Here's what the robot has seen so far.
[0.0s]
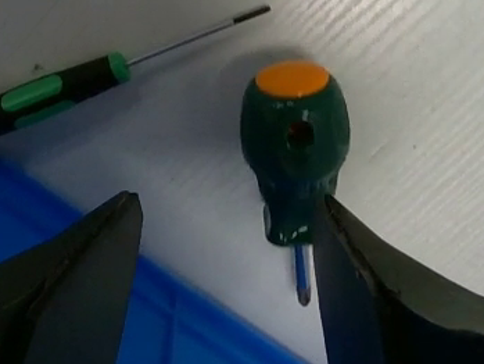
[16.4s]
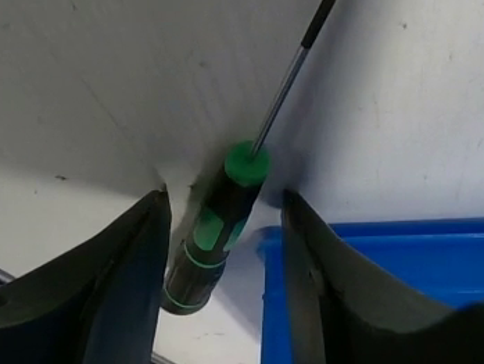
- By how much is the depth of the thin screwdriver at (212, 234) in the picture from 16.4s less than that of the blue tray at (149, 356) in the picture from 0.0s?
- 0.026 meters.
